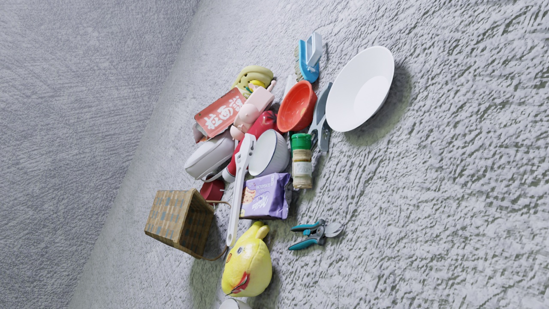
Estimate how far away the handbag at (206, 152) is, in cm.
123.2
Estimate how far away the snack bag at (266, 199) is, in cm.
88.3
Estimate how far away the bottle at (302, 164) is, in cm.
80.1
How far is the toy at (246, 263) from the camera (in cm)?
82.5
